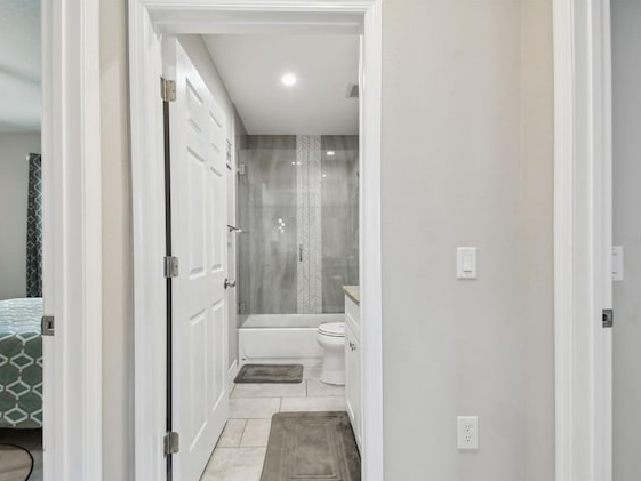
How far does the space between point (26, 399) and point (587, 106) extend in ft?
9.48

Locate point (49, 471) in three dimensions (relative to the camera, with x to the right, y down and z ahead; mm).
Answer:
(-851, 725, 1144)

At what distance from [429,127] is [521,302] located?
0.71 meters

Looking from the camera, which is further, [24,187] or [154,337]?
[24,187]

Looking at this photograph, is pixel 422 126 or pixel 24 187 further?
pixel 24 187

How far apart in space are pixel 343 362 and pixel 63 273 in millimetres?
2304

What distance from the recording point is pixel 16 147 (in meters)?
4.17

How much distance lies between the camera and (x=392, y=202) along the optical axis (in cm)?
135

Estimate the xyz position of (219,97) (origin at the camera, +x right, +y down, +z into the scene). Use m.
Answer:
(-0.76, -1.07, 2.78)

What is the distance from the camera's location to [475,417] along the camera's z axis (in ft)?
4.44

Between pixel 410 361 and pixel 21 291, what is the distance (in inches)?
185

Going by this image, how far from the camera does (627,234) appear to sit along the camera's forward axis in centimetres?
126

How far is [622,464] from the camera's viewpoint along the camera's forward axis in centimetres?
127

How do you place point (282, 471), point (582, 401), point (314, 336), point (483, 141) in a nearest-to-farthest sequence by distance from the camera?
point (582, 401), point (483, 141), point (282, 471), point (314, 336)

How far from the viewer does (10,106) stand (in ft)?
11.1

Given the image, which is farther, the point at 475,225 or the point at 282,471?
the point at 282,471

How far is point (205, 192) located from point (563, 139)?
1494 mm

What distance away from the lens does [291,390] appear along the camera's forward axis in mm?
2943

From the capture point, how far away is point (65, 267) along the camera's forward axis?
1137mm

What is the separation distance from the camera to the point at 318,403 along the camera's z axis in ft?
8.77

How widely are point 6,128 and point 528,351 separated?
5256mm

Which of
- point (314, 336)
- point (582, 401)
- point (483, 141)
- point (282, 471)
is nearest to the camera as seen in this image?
point (582, 401)

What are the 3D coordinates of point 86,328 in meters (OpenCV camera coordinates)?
(-0.74, 0.28, 1.15)
